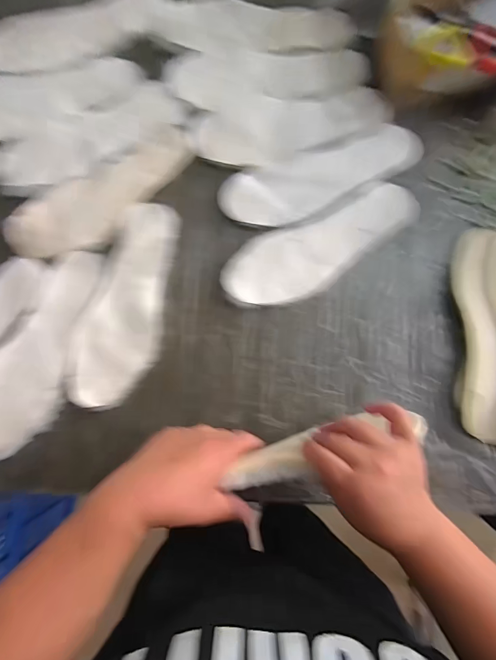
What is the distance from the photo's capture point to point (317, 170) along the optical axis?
1.529ft

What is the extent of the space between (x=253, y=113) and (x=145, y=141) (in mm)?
148

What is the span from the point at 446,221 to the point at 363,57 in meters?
0.25

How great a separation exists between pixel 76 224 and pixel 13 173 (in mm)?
110

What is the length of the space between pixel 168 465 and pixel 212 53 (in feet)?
1.74

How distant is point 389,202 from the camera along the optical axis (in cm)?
45.1

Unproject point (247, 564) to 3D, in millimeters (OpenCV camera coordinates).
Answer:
(0, 357, 539)

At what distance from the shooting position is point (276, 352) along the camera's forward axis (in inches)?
17.71

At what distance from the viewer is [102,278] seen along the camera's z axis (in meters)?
0.45

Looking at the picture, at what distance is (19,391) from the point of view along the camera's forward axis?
42.7 centimetres

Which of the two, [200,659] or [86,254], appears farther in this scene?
[86,254]

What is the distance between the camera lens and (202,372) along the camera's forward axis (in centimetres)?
44.6

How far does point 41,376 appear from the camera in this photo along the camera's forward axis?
430mm

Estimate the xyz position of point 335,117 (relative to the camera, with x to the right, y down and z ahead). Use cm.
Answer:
(11.4, -28.0, 46.6)

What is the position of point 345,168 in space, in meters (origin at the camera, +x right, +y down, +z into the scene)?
(0.128, -0.212, 0.463)

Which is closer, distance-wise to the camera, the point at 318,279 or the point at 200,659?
the point at 200,659

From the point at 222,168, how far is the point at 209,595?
604 mm

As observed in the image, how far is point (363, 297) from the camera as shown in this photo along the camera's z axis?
45.6 cm

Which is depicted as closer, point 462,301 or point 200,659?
point 200,659

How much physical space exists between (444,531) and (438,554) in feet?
0.06

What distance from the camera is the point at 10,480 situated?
42.1 cm
